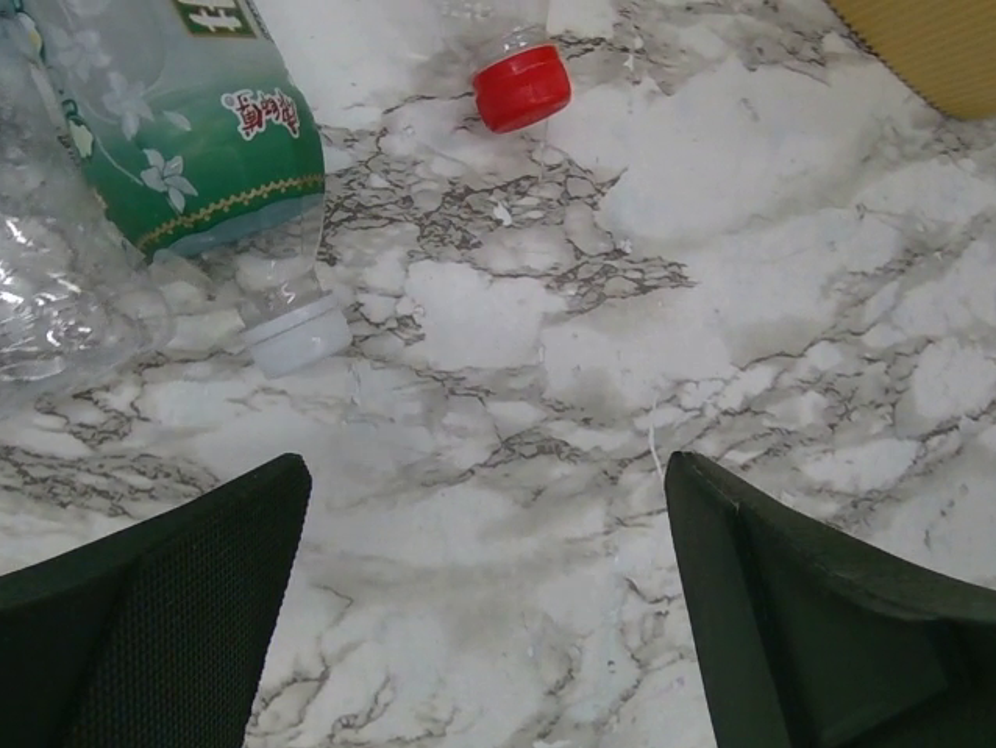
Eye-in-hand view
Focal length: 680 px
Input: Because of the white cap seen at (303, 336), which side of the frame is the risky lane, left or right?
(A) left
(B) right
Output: A
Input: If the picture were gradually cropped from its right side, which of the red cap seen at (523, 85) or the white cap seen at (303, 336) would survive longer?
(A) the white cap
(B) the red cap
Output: A
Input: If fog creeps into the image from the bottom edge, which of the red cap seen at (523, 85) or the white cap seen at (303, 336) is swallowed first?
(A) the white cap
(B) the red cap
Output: A
